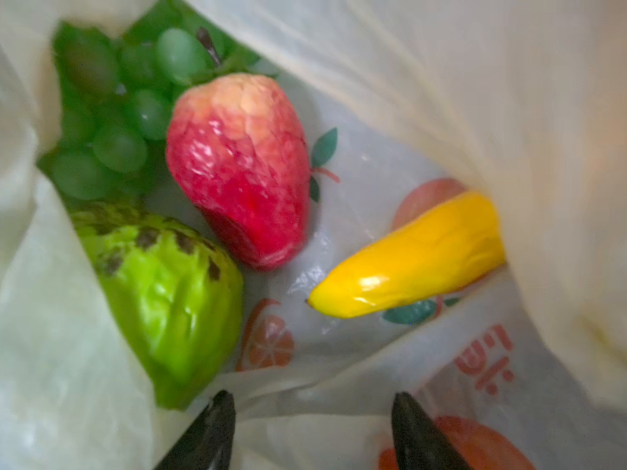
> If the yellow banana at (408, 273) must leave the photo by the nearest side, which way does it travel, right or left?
Right
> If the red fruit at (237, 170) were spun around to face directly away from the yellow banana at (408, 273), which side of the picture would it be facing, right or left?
Left
